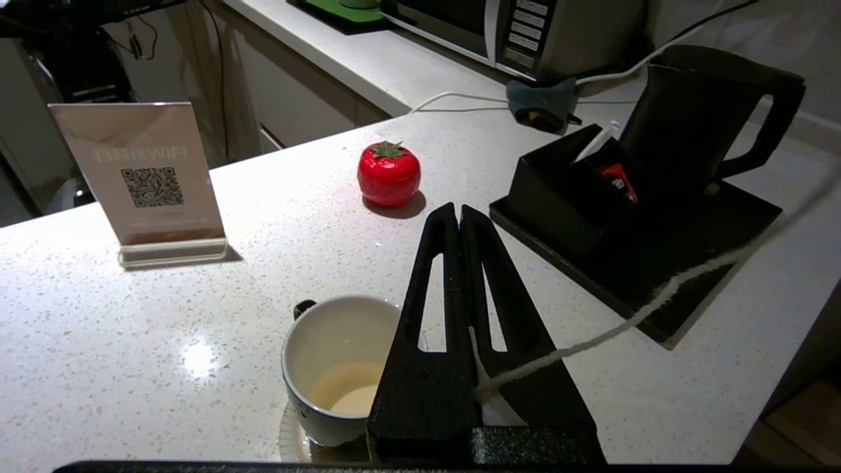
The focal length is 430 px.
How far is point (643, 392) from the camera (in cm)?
37.8
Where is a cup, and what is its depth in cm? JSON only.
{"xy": [337, 343], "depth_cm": 31.5}
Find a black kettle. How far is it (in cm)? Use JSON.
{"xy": [707, 86], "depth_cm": 47.4}
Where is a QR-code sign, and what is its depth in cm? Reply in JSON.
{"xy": [153, 186], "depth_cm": 39.8}
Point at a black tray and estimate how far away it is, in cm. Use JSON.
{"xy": [719, 221], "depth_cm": 56.2}
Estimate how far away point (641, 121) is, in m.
0.543
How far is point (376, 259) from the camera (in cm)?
46.6
